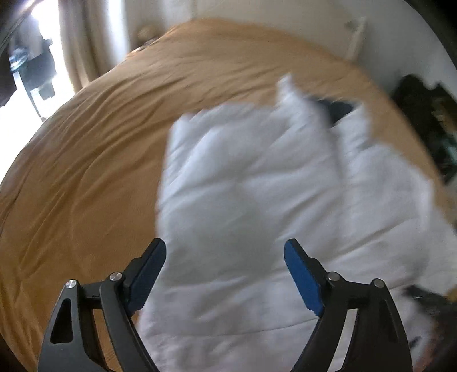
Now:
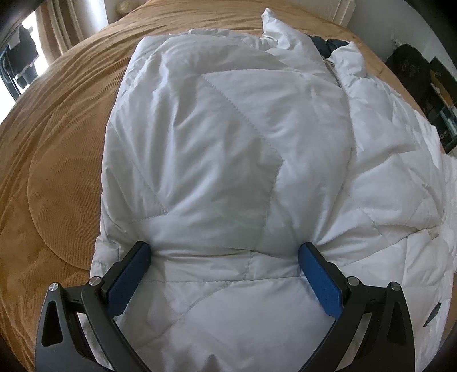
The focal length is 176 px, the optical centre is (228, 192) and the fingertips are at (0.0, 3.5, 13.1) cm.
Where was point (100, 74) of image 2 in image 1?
[133, 136]
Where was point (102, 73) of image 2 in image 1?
[135, 136]
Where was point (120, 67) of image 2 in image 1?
[152, 133]
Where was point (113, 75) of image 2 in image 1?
[146, 143]
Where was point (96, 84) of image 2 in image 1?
[131, 148]
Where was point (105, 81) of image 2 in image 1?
[139, 148]
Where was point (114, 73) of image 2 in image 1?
[146, 139]
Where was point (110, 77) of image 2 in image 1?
[143, 144]
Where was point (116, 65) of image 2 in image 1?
[147, 130]
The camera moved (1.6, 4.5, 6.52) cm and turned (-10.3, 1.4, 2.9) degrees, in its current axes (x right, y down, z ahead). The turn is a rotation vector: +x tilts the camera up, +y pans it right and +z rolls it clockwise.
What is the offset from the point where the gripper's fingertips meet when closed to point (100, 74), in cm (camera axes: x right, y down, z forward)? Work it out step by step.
Same point in image 1: (133, 136)
Lens distortion: too large to triangulate
Estimated depth ≈ 15.0 cm
Right of the camera ≈ -17.6 cm
Down from the camera ≈ -16.3 cm
From the fingertips = (right, down, depth) − fingertips = (-17.6, -16.3, 15.0) − (0.0, 3.5, 13.1) = (-17.6, -19.8, 1.9) cm
Between the fingers? no
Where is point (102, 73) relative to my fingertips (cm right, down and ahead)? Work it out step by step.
Same point in image 1: (135, 136)
Lens distortion: too large to triangulate
Estimated depth ≈ 15.1 cm
Right of the camera ≈ -17.4 cm
Down from the camera ≈ -16.4 cm
From the fingertips = (right, down, depth) − fingertips = (-17.4, -16.4, 15.1) − (0.0, 3.5, 13.1) = (-17.4, -19.9, 2.0) cm
Between the fingers? no
